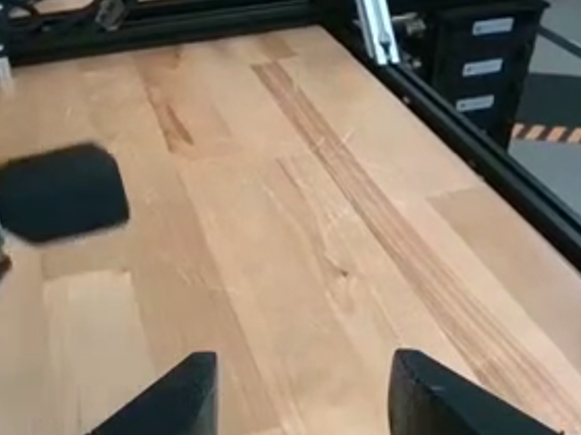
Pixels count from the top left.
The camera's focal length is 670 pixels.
depth diff pixel (x=349, y=166) - pixel (x=341, y=433) - 17.9cm
pixel (x=191, y=224) depth (from camera) - 40.4cm
pixel (x=310, y=307) camera range - 34.6cm
3D dist pixel (x=565, y=276) to pixel (x=191, y=224) - 21.2cm
